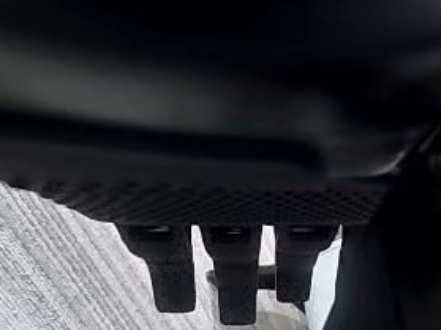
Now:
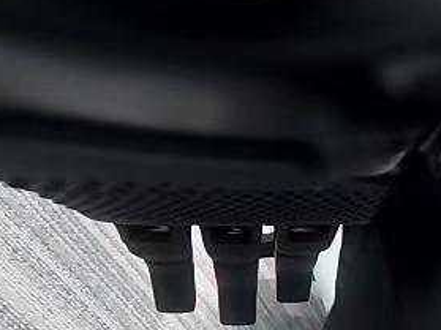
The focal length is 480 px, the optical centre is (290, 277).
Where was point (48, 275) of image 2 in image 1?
[21, 279]
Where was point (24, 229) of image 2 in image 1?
[5, 230]
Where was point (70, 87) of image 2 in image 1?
on the gripper
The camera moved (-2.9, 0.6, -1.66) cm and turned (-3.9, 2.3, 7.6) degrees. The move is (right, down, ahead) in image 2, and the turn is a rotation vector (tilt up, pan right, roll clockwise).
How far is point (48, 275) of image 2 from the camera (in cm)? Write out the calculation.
Match in image 1: (21, 279)
Lens distortion: small
Corrected for the turn = (21, 279) rotated by (3.9, -2.3, -7.6) degrees = (-4, 284)
Disparity in x = -4 - 48 = -52 px
Pixels from centre = -4 - 290 = -294 px
Depth = (focal length * move right - pixels from centre * move ahead) / disparity = (480 * (-2.9) - (-294) * (-1.66)) / (-52) = (-1392 - 488.04) / (-52) = -1880.04 / (-52) = 36.2 cm
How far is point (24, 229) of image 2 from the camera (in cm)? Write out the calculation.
Match in image 1: (5, 230)
Lens distortion: small
Corrected for the turn = (5, 230) rotated by (3.9, -2.3, -7.6) degrees = (-30, 236)
Disparity in x = -30 - 24 = -54 px
Pixels from centre = -30 - 290 = -320 px
Depth = (focal length * move right - pixels from centre * move ahead) / disparity = (480 * (-2.9) - (-320) * (-1.66)) / (-54) = (-1392 - 531.2) / (-54) = -1923.2 / (-54) = 35.6 cm
